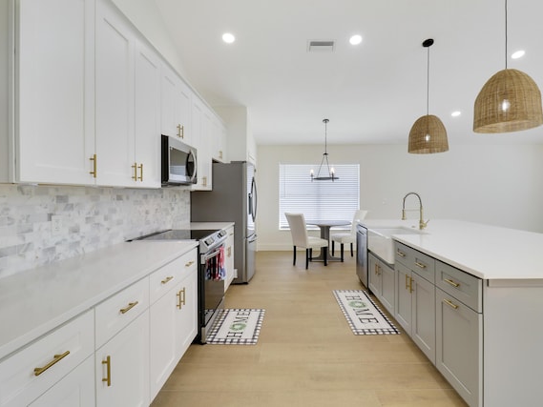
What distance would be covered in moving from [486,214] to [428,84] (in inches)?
162

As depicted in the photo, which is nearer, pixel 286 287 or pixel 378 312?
pixel 378 312

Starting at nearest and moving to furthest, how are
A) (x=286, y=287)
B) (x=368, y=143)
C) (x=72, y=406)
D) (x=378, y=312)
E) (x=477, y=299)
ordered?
(x=72, y=406), (x=477, y=299), (x=378, y=312), (x=286, y=287), (x=368, y=143)

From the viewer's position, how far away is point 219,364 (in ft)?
6.83

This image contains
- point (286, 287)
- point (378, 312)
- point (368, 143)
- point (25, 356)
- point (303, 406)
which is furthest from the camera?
point (368, 143)

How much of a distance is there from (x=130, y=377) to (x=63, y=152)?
1096mm

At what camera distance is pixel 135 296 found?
1.36m

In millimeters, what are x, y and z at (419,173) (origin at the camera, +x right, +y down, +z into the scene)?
(3478, -692, 6182)

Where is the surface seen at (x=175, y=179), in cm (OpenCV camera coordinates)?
(-83, -21, 240)

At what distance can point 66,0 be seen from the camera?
4.33ft

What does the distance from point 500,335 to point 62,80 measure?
2500mm

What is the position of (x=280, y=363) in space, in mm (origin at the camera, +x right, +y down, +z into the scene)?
(70, 1229, 2069)

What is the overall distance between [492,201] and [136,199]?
742cm

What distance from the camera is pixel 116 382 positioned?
1202mm

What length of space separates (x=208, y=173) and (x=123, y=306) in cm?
253

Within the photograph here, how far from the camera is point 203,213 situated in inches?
154

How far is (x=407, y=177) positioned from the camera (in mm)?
6194

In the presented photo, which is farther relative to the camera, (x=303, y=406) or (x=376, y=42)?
(x=376, y=42)

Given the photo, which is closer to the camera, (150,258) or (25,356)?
(25,356)

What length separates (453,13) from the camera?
2.79m

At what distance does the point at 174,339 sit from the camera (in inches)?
71.5

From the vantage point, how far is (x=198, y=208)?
12.9 ft

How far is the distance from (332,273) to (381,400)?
2820 millimetres
